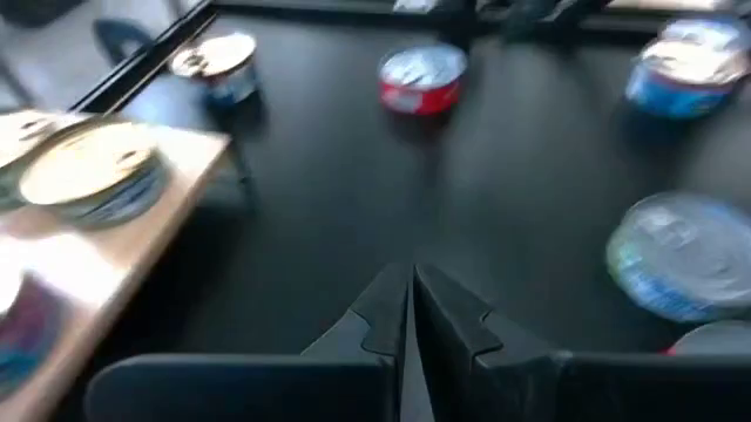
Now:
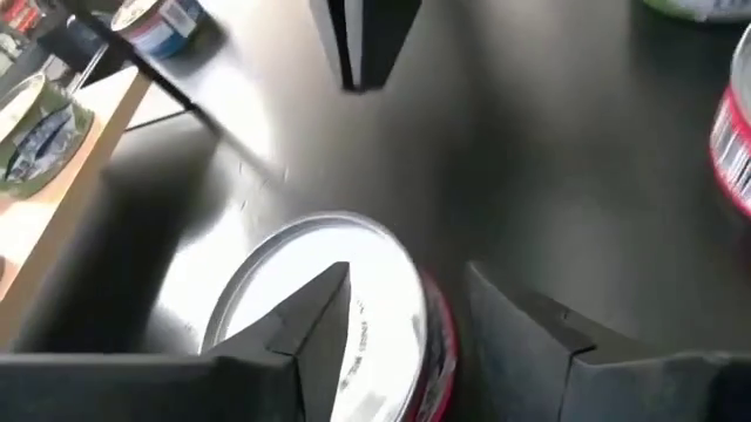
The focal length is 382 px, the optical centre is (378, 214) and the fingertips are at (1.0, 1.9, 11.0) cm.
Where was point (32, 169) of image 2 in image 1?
[119, 210]
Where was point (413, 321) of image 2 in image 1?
out of view
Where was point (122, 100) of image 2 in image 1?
[213, 160]
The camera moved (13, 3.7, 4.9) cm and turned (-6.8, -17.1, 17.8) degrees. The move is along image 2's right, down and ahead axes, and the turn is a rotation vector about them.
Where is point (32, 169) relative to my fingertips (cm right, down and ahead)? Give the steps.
Same point in image 1: (119, 210)
Lens distortion: small
Without the rotation = (119, 210) rotated by (6.8, 17.1, -17.8) degrees = (263, 221)
Parallax in x = 263 - 32 = 231 px
Pixels from centre = 263 - 378 = -115 px
Depth = (focal length * move right - pixels from centre * move ahead) / parallax = (382 * 13 - (-115) * 4.9) / 231 = (4966 - (-563.5)) / 231 = 5529.5 / 231 = 23.9 cm
Right of the camera ~ -22.0 cm
Down from the camera ~ -2.9 cm
Offset = (right, down, depth) - fingertips = (-22.0, -2.9, 23.9) - (1.0, 1.9, 11.0) = (-23.0, -4.8, 12.9) cm
Between the fingers? no
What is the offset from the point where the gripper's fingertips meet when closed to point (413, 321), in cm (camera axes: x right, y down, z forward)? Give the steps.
Same point in image 1: out of view, so can't triangulate
Estimated depth ~ 11.8 cm
Right of the camera = (x - centre x) * depth / focal length = (413 - 378) * 11.8 / 382 = 1.1 cm
Down from the camera = (y - centre y) * depth / focal length = (321 - 214) * 11.8 / 382 = 3.3 cm
Offset = (right, down, depth) - fingertips = (1.1, 3.3, 11.8) - (1.0, 1.9, 11.0) = (0.1, 1.4, 0.8) cm
Between the fingers? maybe
